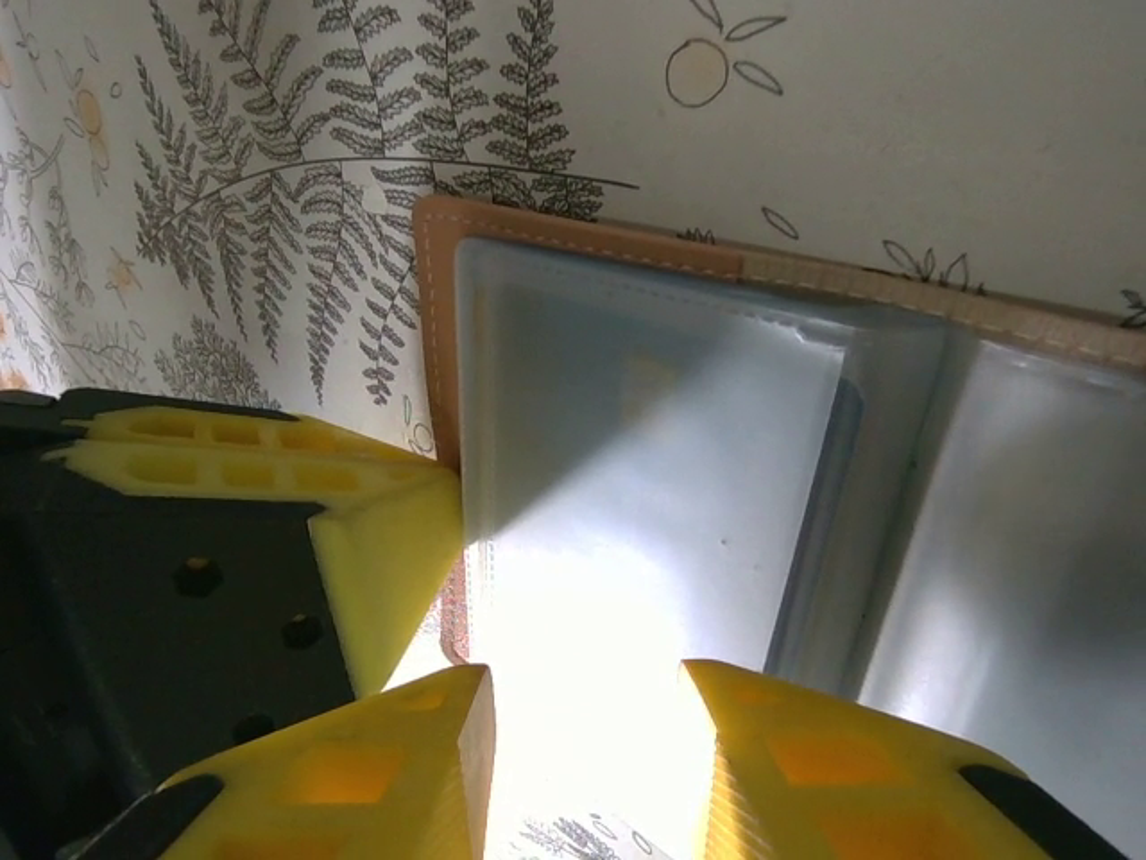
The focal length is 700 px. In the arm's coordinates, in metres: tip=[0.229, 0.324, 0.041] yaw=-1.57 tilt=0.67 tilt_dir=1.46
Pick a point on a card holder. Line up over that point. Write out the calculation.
Card holder: pixel (679, 395)
Spot straight below the gripper: (669, 619)
Error right in the image ≈ 0.003 m
Error up in the image ≈ 0.039 m
Image right, in the arm's axes = (cos(yaw), sin(yaw)) = (cos(-1.57), sin(-1.57)) = (0.001, -1.000)
Image up, in the arm's axes = (-sin(yaw), cos(yaw)) = (1.000, 0.001)
Move = error right · image right + error up · image up = 0.003 · (0.001, -1.000) + 0.039 · (1.000, 0.001) = (0.039, -0.003) m
Target = tip + move = (0.229, 0.324) + (0.039, -0.003) = (0.268, 0.321) m
Length of the move = √(0.039² + (-0.003)²) = 0.039 m
Lined up before the move (within 0.02 m)? 0.039 ≥ 0.02, so no
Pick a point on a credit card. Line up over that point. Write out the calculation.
Credit card: pixel (838, 430)
Spot straight below the gripper: (669, 619)
Error right in the image ≈ 0.023 m
Error up in the image ≈ 0.038 m
Image right, in the arm's axes = (cos(yaw), sin(yaw)) = (cos(-1.57), sin(-1.57)) = (0.001, -1.000)
Image up, in the arm's axes = (-sin(yaw), cos(yaw)) = (1.000, 0.001)
Move = error right · image right + error up · image up = 0.023 · (0.001, -1.000) + 0.038 · (1.000, 0.001) = (0.038, -0.023) m
Target = tip + move = (0.229, 0.324) + (0.038, -0.023) = (0.267, 0.301) m
Length of the move = √(0.038² + (-0.023)²) = 0.044 m
Lined up before the move (within 0.02 m)? 0.044 ≥ 0.02, so no
